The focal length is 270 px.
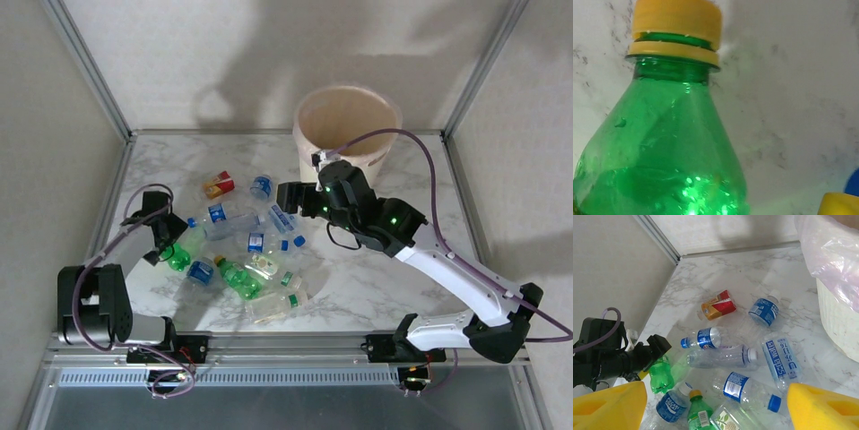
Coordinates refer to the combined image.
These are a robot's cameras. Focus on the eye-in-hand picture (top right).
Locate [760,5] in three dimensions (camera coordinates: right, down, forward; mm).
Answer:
(20, -47, 127)

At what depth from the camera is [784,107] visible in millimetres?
135

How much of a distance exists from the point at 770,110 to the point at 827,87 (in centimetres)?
3.3

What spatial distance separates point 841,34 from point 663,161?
4.46 inches

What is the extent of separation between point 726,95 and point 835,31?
6.4 centimetres

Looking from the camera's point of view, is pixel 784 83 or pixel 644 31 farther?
pixel 784 83

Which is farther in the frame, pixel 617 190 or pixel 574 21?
pixel 574 21

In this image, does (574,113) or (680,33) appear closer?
(680,33)

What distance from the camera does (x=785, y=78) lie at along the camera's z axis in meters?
0.13

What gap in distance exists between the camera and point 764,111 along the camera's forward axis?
0.13 m

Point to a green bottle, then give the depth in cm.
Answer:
[668, 184], 7.1 cm

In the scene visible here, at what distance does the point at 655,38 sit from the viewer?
0.09 meters

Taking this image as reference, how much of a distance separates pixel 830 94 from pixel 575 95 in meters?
0.12

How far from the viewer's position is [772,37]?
13.0 cm

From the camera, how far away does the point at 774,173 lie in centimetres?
13.7

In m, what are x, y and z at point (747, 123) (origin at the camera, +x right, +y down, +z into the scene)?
(0.015, 0.008, 0.131)

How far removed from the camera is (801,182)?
0.14m

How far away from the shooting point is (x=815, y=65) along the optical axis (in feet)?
0.45
